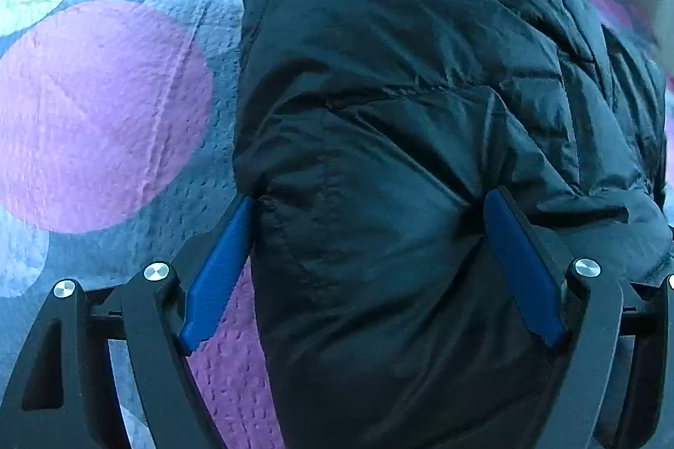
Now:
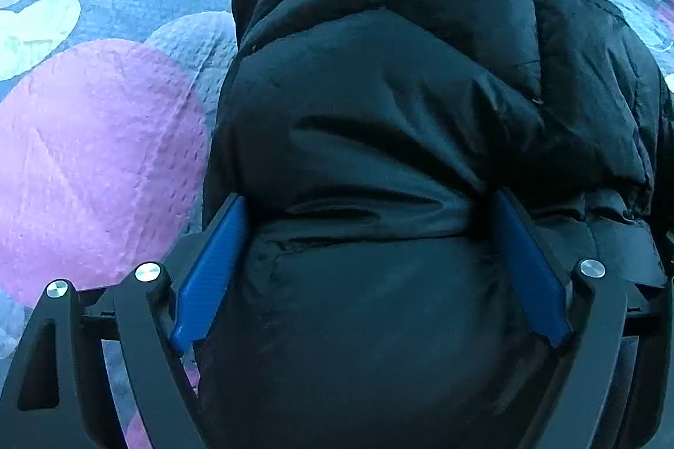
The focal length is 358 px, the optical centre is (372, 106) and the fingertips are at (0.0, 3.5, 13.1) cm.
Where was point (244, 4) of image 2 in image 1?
out of view
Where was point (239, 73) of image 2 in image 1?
[264, 17]
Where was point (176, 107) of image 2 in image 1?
[180, 54]
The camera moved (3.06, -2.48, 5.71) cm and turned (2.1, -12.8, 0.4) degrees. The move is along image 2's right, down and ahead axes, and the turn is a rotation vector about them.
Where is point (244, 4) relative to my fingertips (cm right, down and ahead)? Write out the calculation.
Same point in image 1: out of view, so can't triangulate
Depth ≈ 16.0 cm
Right of the camera ≈ -6.2 cm
Down from the camera ≈ -4.9 cm
From the fingertips = (right, down, depth) - fingertips = (-6.2, -4.9, 16.0) - (0.0, 3.5, 13.1) = (-6.2, -8.4, 2.9) cm
Between the fingers? no
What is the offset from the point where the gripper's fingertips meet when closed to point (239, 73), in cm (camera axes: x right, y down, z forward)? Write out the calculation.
Same point in image 1: (264, 17)
Lens distortion: small
Without the rotation = (264, 17) rotated by (-2.1, 12.8, -0.4) degrees = (347, 35)
Shift in x = 347 - 239 = 108 px
Pixels from centre = 347 - 372 = -25 px
Depth = (focal length × move right - pixels from centre × move ahead) / shift = (358 × 3.06 - (-25) × 5.71) / 108 = (1095.48 - (-142.75)) / 108 = 1238.23 / 108 = 11.5 cm
Right of the camera ≈ -4.5 cm
Down from the camera ≈ -1.1 cm
From the fingertips = (right, down, depth) - fingertips = (-4.5, -1.1, 11.5) - (0.0, 3.5, 13.1) = (-4.5, -4.6, -1.6) cm
Between the fingers? no
